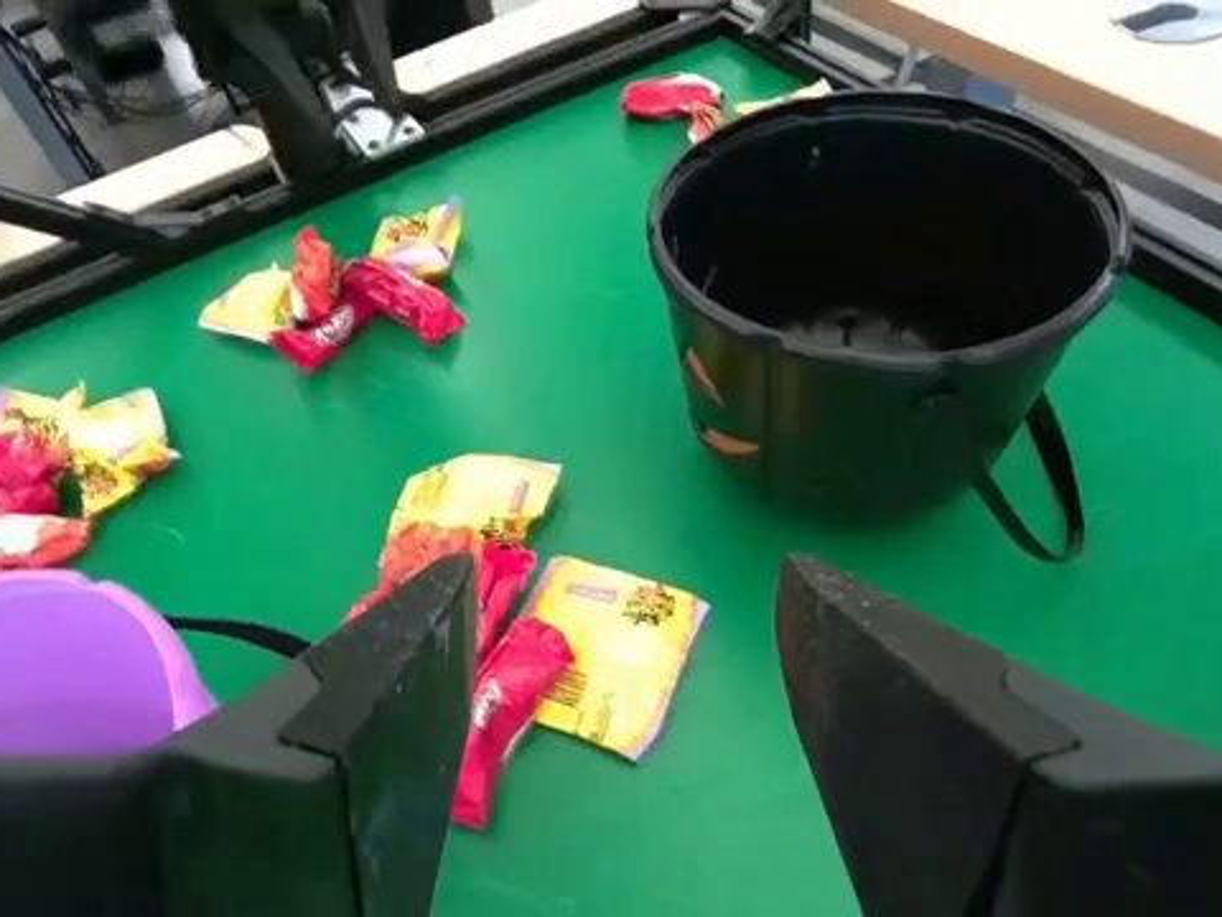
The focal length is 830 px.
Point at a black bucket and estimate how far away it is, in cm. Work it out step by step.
Pixel: (892, 238)
Edges: (842, 518), (912, 93)
Size in the image = √((912 - 842)² + (518 - 93)²) = 431 px
Real size ≈ 19.4 cm
Distance from the camera = focal length · real size / size in the image = 830 · 19.4 / 431 = 37.4 cm
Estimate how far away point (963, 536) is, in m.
0.375
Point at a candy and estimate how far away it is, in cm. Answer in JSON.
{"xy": [383, 289], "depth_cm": 52.4}
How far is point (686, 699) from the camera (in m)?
0.350
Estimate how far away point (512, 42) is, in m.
0.748
